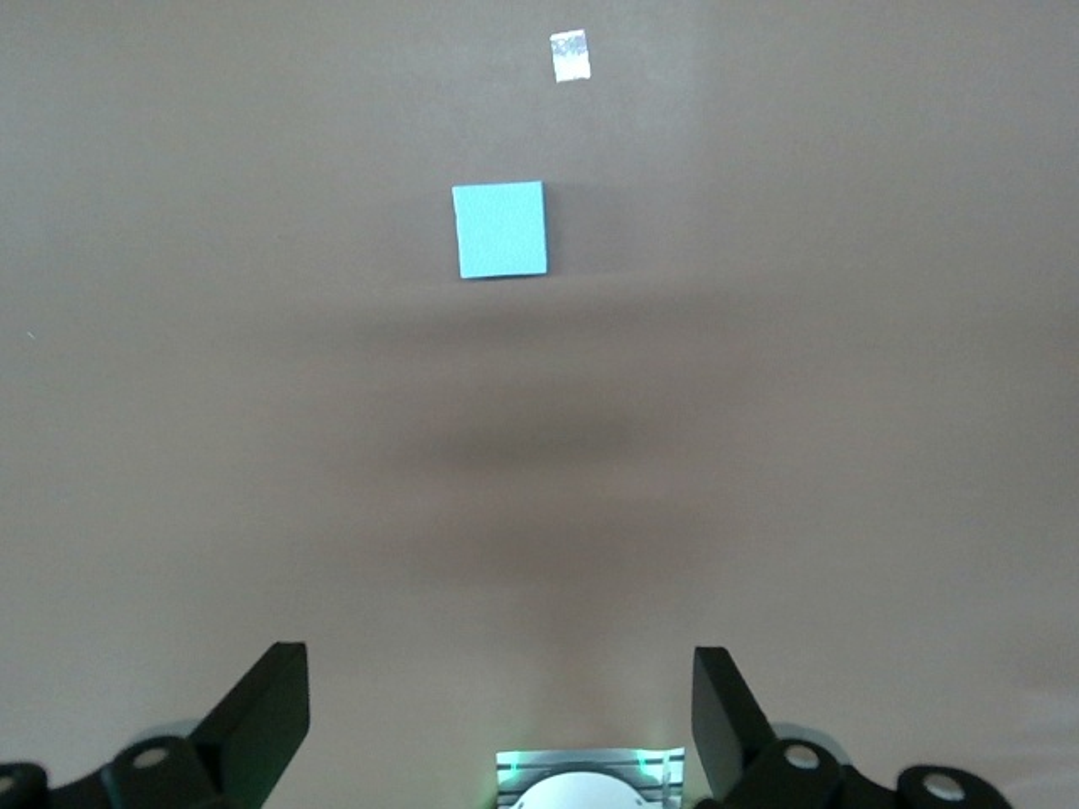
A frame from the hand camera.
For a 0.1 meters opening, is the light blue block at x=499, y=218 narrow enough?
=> Yes.
